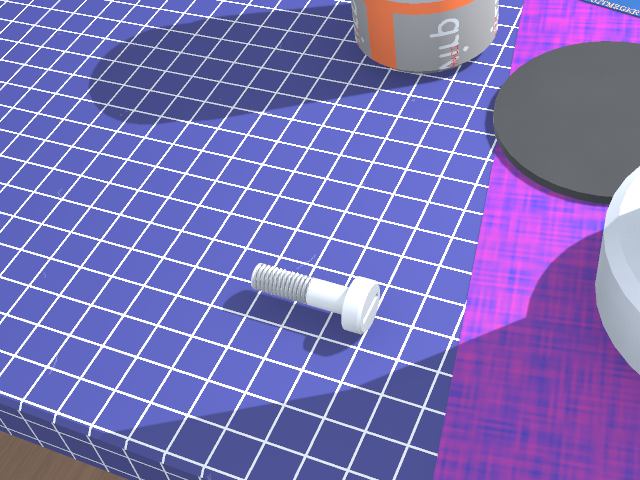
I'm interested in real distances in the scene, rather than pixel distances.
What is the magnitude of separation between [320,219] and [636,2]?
187mm

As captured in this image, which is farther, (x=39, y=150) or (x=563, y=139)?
(x=39, y=150)

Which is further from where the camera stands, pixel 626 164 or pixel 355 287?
pixel 626 164

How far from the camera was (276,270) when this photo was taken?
12.93 inches

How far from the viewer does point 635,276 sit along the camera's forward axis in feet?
0.92

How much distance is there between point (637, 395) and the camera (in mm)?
293

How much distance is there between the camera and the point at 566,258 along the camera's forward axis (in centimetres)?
33.2

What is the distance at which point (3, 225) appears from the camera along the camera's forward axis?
37.9 centimetres

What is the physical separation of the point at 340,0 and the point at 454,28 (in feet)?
0.28

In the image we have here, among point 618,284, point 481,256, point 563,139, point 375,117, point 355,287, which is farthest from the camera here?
point 375,117

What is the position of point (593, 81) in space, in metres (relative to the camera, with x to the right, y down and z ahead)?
(0.113, -0.066, 0.387)

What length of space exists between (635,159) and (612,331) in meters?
0.09

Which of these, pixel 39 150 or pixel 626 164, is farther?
pixel 39 150

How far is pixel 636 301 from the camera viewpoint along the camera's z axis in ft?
0.91

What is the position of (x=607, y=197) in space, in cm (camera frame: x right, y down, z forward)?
(10.6, -1.6, 34.5)

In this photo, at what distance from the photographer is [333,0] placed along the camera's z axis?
45.6cm

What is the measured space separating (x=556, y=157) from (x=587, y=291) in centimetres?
6.3

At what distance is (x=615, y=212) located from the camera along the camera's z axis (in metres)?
0.30

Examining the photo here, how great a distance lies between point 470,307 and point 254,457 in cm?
9.0

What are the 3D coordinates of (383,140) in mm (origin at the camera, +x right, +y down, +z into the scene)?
(26, -41, 385)

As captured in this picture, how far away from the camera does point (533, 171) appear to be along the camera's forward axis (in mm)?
357

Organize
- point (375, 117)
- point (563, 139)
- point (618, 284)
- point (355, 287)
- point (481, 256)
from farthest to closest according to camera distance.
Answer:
point (375, 117)
point (563, 139)
point (481, 256)
point (355, 287)
point (618, 284)

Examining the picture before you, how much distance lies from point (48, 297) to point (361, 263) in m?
0.12
